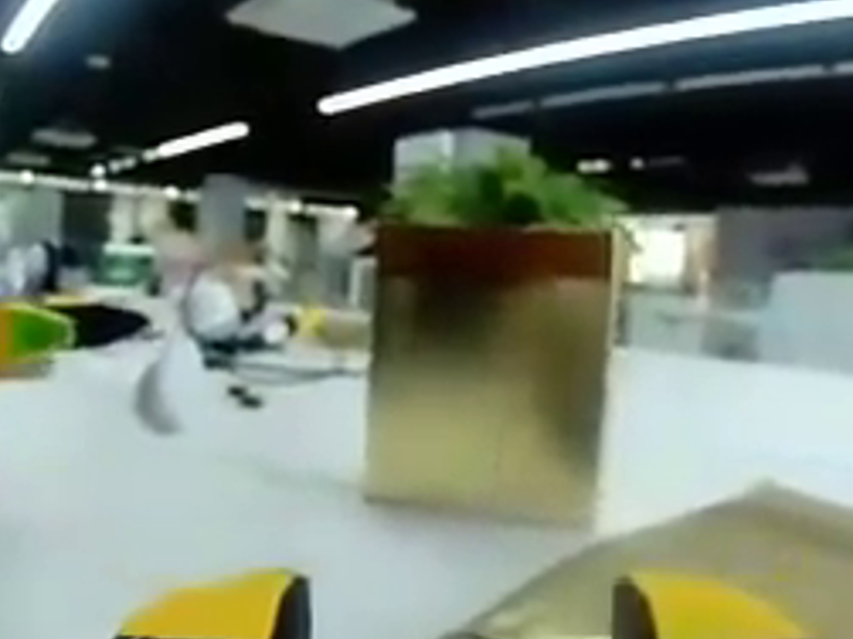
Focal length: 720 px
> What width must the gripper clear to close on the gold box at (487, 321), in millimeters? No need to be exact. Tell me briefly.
117 mm
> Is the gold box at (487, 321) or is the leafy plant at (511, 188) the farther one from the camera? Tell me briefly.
Farther: the leafy plant
